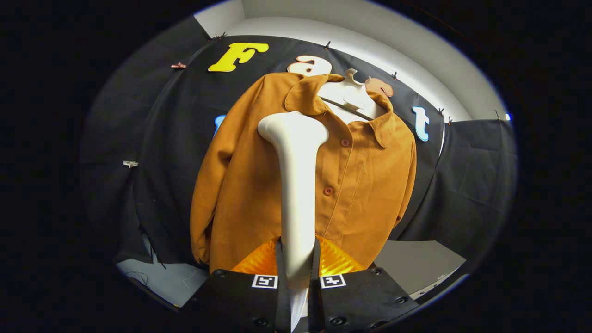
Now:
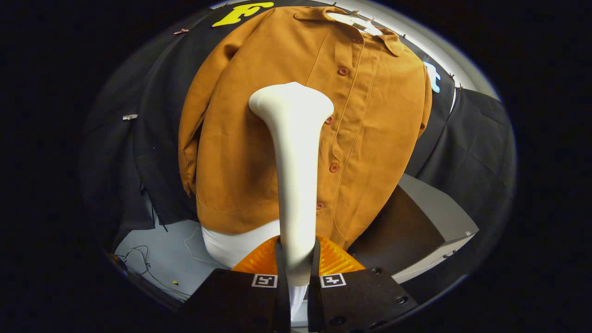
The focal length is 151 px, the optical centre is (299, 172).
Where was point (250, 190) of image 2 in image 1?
hidden
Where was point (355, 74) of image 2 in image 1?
[338, 191]
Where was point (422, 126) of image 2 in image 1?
[400, 217]
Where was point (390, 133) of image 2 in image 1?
[367, 234]
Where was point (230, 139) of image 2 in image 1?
[235, 247]
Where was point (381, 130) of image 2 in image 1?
[358, 234]
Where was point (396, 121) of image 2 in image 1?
[373, 223]
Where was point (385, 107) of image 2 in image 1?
[364, 215]
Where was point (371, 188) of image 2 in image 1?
hidden
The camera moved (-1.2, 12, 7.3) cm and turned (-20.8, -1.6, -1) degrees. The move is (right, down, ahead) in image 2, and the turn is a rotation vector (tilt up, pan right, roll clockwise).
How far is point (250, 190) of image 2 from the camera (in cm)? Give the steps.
Match in image 1: hidden, so can't triangulate
Depth ≈ 23.0 cm
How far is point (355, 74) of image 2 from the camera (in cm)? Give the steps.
Match in image 1: (338, 191)
Lens distortion: too large to triangulate
Depth ≈ 17.2 cm
